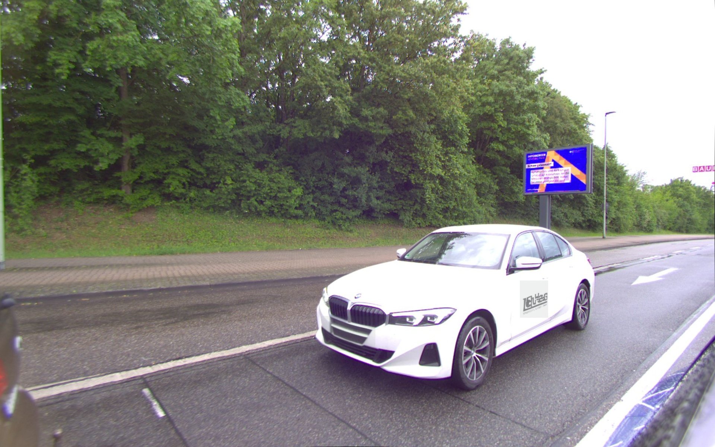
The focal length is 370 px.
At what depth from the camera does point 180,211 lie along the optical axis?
16.2 m

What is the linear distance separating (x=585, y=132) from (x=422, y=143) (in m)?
26.3

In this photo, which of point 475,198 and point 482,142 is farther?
point 482,142

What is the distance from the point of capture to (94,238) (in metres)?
13.5

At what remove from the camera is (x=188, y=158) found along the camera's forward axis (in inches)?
644

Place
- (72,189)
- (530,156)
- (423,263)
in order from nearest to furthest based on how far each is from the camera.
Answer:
(423,263) → (72,189) → (530,156)

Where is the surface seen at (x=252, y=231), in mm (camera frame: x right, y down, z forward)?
(-4551, 558, 16754)

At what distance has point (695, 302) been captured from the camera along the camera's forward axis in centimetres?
677

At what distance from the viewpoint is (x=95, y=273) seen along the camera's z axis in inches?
352

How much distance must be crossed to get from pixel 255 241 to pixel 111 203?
235 inches

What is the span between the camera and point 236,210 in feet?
57.6

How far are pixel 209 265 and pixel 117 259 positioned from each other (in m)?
3.03

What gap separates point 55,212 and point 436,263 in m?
15.8

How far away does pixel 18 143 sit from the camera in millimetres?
14046

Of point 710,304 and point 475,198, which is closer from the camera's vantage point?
point 710,304

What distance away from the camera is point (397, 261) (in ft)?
14.8

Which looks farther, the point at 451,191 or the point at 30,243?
the point at 451,191

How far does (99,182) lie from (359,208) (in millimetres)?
12101

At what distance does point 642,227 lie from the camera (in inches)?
1987

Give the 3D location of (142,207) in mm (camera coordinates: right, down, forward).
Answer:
(-8949, -496, 15717)

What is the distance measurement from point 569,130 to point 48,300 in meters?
36.5

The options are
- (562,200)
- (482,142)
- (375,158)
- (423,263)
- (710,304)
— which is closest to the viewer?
(423,263)

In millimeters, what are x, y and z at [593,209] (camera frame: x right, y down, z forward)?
(24976, -927, 38428)
